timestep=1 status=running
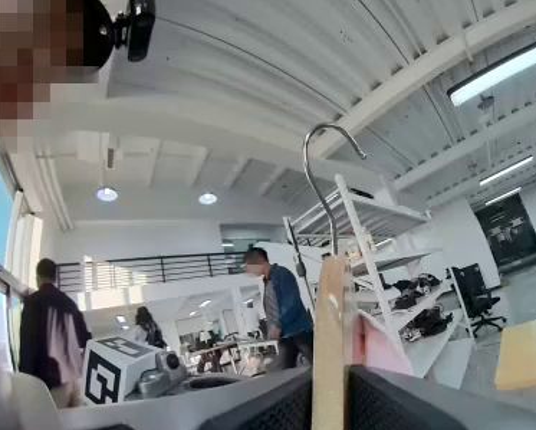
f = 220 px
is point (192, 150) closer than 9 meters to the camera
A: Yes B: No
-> A
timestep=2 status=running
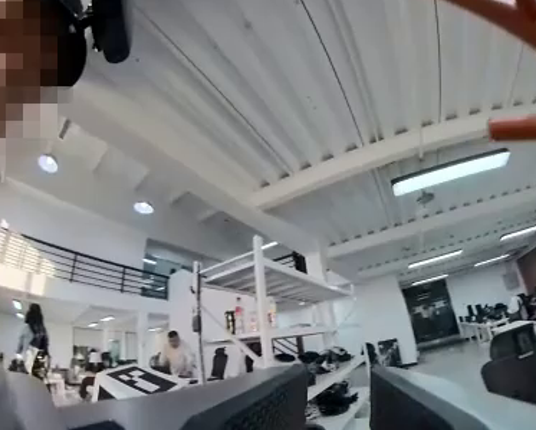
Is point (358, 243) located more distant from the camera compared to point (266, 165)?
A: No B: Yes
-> B
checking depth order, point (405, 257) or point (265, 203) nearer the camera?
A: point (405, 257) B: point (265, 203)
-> B
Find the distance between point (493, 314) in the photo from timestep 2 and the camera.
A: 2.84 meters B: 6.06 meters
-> A
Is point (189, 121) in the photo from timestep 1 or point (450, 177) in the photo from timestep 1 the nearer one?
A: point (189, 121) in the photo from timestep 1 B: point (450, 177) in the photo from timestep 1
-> A
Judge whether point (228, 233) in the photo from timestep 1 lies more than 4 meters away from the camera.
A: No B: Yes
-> B
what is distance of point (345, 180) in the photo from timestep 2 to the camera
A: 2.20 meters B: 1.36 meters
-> A
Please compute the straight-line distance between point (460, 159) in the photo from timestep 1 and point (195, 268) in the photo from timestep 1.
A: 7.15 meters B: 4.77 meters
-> A
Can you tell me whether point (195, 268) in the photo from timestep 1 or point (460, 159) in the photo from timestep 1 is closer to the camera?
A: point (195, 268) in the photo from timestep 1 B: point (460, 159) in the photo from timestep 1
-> B
